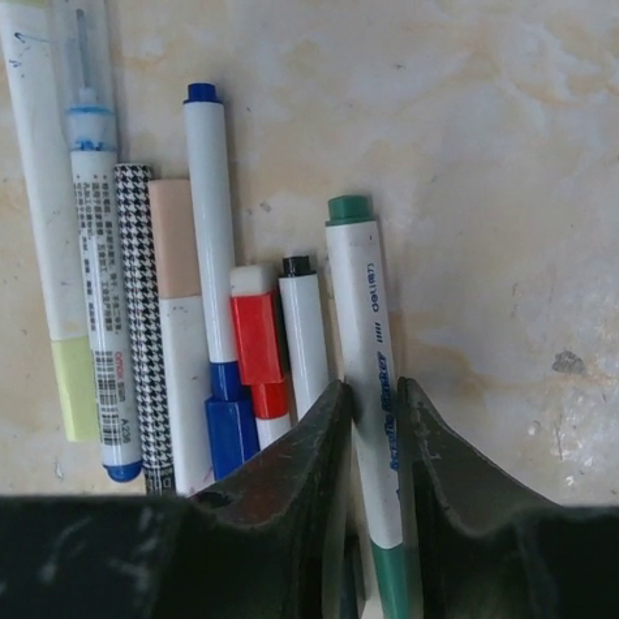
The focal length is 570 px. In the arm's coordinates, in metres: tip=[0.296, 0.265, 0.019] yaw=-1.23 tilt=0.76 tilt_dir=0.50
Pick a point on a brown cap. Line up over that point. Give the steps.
Brown cap: pixel (168, 192)
Going straight down, the gripper lands at: (375, 394)
Gap right in the picture ~ -0.054 m
Gap up in the picture ~ 0.052 m
Picture right, in the arm's axes = (cos(yaw), sin(yaw)) = (cos(-1.23), sin(-1.23)) = (0.334, -0.942)
Picture up, in the arm's axes = (-sin(yaw), cos(yaw)) = (0.942, 0.334)
Move = gap right * picture right + gap up * picture up = -0.054 * (0.334, -0.942) + 0.052 * (0.942, 0.334) = (0.031, 0.068) m
New position = tip + move = (0.296, 0.265) + (0.031, 0.068) = (0.327, 0.333) m
Distance to move = sqrt(0.031**2 + 0.068**2) = 0.075 m
Already lined up (within 0.02 m)? 0.075 >= 0.02, so no
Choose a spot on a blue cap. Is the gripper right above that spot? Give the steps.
Blue cap: pixel (200, 90)
Going straight down, the gripper lands at: (375, 394)
Gap right in the picture ~ -0.044 m
Gap up in the picture ~ 0.077 m
Picture right, in the arm's axes = (cos(yaw), sin(yaw)) = (cos(-1.23), sin(-1.23)) = (0.334, -0.942)
Picture up, in the arm's axes = (-sin(yaw), cos(yaw)) = (0.942, 0.334)
Move = gap right * picture right + gap up * picture up = -0.044 * (0.334, -0.942) + 0.077 * (0.942, 0.334) = (0.058, 0.067) m
New position = tip + move = (0.296, 0.265) + (0.058, 0.067) = (0.354, 0.332) m
Distance to move = sqrt(0.058**2 + 0.067**2) = 0.089 m
Lined up (within 0.02 m)? 0.089 >= 0.02, so no
